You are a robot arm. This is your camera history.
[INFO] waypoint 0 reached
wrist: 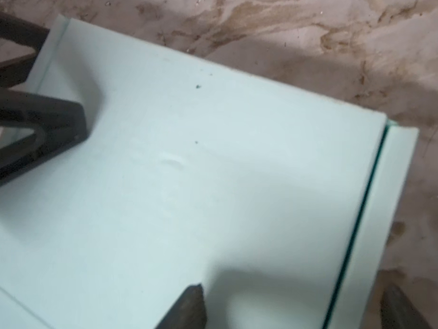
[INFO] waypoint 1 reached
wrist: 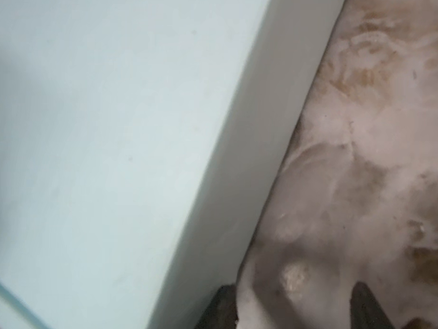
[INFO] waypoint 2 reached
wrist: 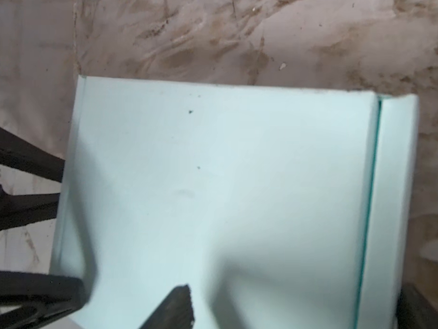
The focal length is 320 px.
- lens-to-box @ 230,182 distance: 4.2 inches
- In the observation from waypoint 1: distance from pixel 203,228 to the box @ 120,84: 1.6 inches
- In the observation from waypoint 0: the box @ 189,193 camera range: 4.5 inches
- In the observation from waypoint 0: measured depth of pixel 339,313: 3.5 inches
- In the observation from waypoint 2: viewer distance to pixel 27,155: 7.4 inches
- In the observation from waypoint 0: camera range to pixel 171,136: 4.7 inches
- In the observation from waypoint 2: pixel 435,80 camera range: 4.2 inches
